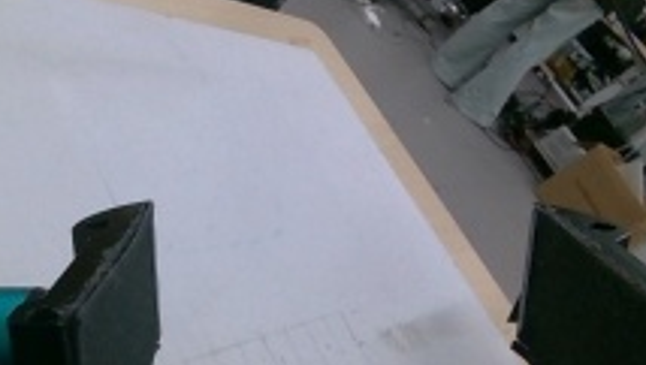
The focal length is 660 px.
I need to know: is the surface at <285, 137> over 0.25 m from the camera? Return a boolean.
true
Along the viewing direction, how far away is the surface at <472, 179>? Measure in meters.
2.80 m
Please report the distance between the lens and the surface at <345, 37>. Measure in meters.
2.80 m
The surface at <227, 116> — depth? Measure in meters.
0.48 m
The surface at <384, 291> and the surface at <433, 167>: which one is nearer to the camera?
the surface at <384, 291>
